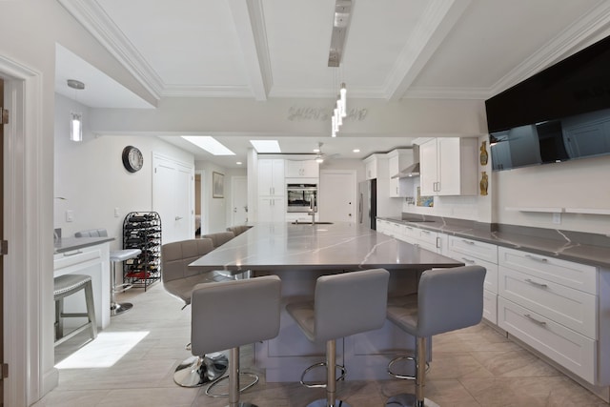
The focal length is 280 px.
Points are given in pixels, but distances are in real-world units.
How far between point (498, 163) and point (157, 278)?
4776 mm

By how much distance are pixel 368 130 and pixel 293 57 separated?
124 cm

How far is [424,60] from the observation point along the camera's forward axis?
7.63 feet

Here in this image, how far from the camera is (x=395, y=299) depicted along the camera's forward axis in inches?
66.2

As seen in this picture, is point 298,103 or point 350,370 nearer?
point 350,370

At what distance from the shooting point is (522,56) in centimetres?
248

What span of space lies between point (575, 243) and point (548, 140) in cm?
87

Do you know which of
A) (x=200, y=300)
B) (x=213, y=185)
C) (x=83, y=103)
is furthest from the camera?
(x=213, y=185)

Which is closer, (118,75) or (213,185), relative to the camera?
(118,75)

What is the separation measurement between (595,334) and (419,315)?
1.28 metres

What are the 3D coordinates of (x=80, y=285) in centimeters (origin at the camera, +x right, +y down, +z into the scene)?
(-183, 67, 225)

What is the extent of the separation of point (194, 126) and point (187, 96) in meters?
0.35

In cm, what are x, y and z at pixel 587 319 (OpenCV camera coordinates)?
(174, 72, 170)

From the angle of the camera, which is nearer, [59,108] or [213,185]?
[59,108]

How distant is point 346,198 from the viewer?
712 cm

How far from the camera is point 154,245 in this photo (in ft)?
13.5

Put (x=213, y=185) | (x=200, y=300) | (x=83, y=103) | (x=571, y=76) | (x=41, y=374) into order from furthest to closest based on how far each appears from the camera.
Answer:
1. (x=213, y=185)
2. (x=83, y=103)
3. (x=571, y=76)
4. (x=41, y=374)
5. (x=200, y=300)

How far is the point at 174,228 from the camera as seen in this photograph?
5426mm

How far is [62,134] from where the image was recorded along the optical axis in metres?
2.77

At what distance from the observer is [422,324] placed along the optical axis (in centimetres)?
131

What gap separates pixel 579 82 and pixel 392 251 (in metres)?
1.84

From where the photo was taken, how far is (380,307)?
1345 mm

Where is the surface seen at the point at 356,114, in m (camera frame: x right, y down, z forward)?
(0.62, -1.05, 3.27)
